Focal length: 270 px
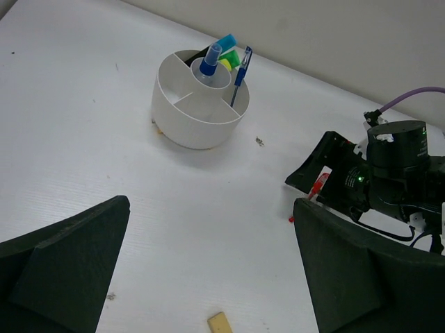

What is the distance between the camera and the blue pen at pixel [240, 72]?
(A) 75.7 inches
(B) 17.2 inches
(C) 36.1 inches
(B)
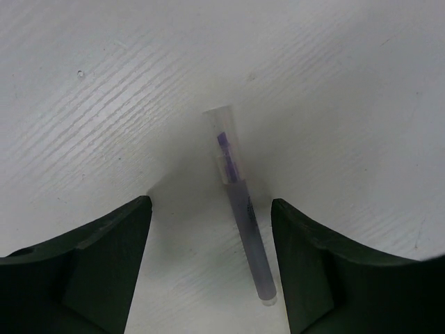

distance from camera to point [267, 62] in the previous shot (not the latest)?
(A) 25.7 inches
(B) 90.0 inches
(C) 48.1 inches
(A)
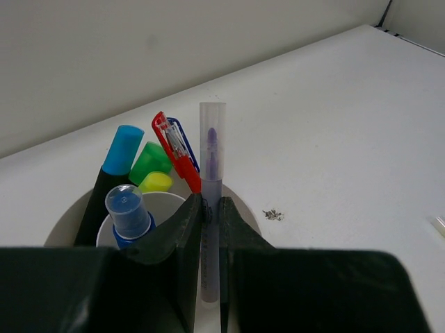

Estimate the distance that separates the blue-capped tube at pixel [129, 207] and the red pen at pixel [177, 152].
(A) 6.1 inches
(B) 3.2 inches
(B)
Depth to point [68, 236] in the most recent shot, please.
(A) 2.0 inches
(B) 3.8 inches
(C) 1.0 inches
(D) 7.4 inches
(D)
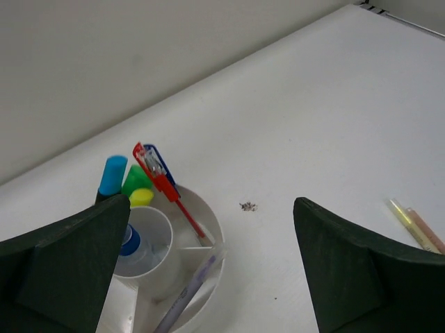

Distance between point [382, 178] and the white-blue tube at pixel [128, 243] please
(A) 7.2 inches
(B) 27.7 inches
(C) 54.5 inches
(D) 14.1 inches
(D)
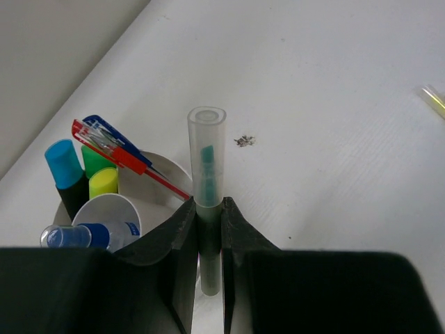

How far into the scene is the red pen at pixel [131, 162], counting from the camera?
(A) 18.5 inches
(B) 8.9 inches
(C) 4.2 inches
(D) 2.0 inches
(B)
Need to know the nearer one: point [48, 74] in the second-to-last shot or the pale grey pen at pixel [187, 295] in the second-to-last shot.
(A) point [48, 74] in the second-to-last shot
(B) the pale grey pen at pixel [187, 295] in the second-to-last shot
(B)
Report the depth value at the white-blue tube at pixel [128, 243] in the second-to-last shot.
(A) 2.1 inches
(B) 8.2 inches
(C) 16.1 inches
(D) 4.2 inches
(B)
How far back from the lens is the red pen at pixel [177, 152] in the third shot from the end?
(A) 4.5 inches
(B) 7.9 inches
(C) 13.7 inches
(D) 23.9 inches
(B)
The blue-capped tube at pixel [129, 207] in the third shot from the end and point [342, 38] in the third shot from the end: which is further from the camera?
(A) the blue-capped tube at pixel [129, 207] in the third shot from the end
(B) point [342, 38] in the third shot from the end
(B)
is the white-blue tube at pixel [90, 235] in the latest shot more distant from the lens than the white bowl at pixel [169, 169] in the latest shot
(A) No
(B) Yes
(A)
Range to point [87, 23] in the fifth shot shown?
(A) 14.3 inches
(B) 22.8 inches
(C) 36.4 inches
(A)
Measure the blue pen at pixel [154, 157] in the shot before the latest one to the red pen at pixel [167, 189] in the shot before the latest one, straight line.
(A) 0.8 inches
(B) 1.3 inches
(B)
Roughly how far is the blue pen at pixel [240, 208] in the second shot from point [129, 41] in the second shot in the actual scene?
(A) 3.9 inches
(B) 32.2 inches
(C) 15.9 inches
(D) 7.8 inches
(A)
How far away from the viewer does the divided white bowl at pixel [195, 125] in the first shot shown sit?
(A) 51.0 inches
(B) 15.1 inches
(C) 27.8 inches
(B)
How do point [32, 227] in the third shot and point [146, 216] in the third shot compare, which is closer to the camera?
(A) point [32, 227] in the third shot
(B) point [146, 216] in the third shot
(B)
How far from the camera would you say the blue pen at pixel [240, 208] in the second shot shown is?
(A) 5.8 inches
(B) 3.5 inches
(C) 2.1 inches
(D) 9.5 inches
(A)
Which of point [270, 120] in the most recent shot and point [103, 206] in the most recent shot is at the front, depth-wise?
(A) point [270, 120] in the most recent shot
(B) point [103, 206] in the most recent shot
(B)
